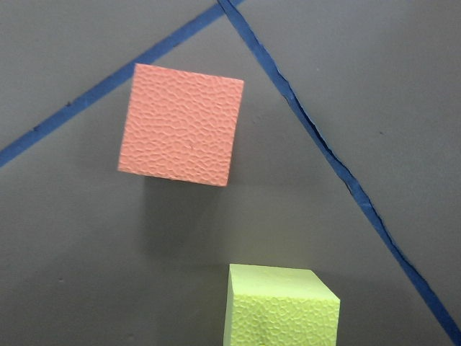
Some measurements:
- For a two-finger grasp, how wide is the red-pink block in mm?
- approximately 58 millimetres
- What distance separates the red-pink block from the camera in mm?
- approximately 181 millimetres
